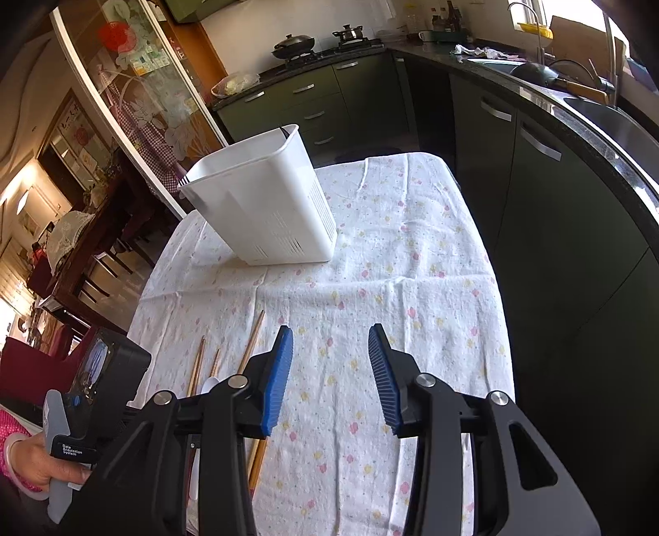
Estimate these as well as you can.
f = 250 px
What depth would a depth sensor at the camera report for point (442, 309)? I need it in mm. Reply in plain English. -> That's 233mm.
Tell me how far it is between point (404, 175) and point (131, 213). I need it in mm. Reply in plain English. -> 2661mm or so.
the depth at point (533, 262)? I need it in mm. Reply in plain English. -> Maybe 481mm.
Checking: how far is point (118, 350) from my camera right now? I need it in mm. Reply in plain English. -> I'd say 125mm.
